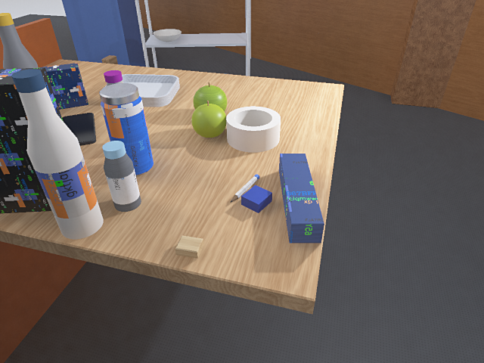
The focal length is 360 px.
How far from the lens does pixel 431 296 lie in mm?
1346

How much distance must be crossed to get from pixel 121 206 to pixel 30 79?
226mm

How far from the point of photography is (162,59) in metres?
3.694

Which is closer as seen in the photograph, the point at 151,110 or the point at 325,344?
the point at 151,110

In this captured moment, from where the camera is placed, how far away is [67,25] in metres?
4.956

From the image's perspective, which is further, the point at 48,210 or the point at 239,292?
the point at 48,210

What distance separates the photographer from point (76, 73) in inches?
33.07

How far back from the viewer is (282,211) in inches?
21.98

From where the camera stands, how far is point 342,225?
1663mm

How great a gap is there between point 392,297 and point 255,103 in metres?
0.942

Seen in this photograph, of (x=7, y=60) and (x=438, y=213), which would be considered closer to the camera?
(x=7, y=60)

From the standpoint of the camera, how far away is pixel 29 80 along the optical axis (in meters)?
0.393

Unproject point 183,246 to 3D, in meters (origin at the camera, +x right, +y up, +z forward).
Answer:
(-0.079, -0.088, 0.481)

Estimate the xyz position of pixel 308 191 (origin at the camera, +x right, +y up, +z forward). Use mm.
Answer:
(99, -15, 537)

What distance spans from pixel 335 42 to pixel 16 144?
9.758ft

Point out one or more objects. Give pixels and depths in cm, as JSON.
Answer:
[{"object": "phone", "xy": [82, 127], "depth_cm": 77.5}, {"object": "pencil", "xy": [245, 187], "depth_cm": 59.4}]

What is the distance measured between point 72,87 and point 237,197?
0.544 meters

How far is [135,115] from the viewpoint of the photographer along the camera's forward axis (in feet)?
1.890
